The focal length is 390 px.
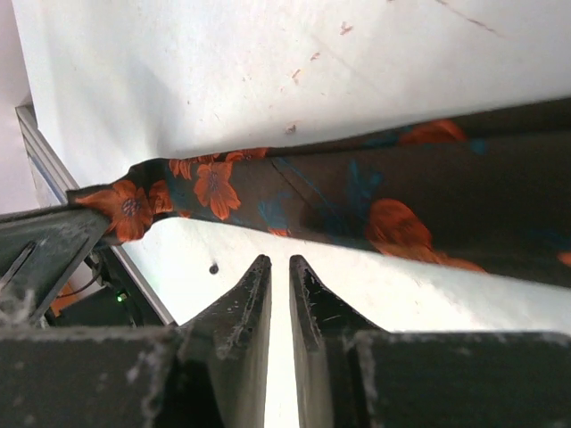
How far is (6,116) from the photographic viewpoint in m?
0.497

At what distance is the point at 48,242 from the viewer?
19.0 centimetres

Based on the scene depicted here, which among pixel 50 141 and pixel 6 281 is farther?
pixel 50 141

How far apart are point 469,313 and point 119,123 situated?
25.3 cm

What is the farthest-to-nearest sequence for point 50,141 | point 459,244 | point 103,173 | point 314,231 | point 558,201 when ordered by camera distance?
point 50,141 > point 103,173 > point 314,231 > point 459,244 > point 558,201

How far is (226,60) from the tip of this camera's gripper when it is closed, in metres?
0.090

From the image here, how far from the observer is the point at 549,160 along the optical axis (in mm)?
82

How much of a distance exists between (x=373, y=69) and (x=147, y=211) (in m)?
0.148

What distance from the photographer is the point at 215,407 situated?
2.09 inches

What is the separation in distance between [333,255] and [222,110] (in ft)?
0.280

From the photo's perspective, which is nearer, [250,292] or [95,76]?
[250,292]

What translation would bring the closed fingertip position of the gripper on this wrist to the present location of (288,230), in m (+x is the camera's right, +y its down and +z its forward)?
(0.004, -0.011, 0.009)

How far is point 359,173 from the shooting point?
4.69 inches

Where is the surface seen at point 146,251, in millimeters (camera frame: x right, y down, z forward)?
(-120, 32, 331)

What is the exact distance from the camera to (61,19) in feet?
0.924

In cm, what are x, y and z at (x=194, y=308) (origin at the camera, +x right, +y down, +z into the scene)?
(-7.2, 7.5, 30.2)

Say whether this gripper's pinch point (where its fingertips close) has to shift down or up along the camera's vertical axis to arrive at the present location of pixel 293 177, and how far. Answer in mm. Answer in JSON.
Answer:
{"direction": "up", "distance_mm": 31}

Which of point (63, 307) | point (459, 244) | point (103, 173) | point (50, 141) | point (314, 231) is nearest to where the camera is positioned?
point (459, 244)

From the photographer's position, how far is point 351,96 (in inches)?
5.05

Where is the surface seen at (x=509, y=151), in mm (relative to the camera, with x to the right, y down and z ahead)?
(51, -14, 88)

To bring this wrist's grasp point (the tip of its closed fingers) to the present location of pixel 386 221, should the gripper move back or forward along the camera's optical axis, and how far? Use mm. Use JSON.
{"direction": "back", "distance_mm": 32}

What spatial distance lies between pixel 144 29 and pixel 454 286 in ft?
0.643

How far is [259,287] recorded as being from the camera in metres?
0.106

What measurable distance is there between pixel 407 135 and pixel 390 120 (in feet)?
0.038

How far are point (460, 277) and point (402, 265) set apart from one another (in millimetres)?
21

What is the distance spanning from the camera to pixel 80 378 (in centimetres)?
3.2

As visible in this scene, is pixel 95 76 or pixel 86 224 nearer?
pixel 86 224
